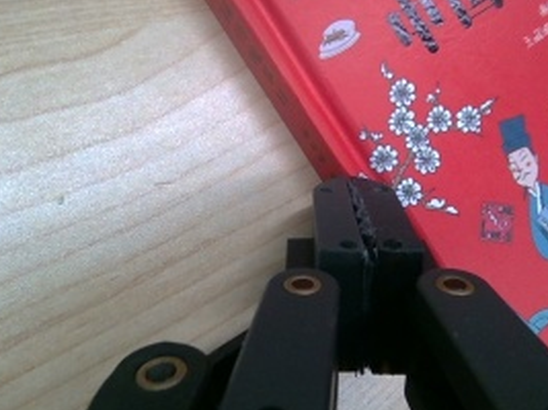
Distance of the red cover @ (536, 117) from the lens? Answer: 11.6 cm
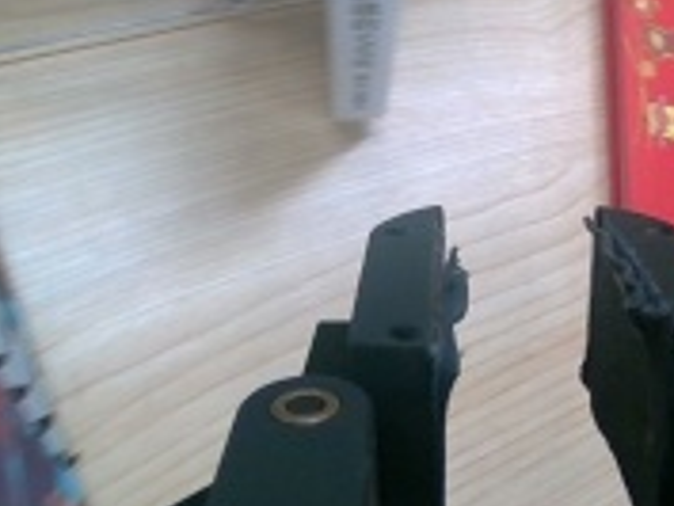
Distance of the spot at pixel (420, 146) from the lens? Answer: 25.9 cm
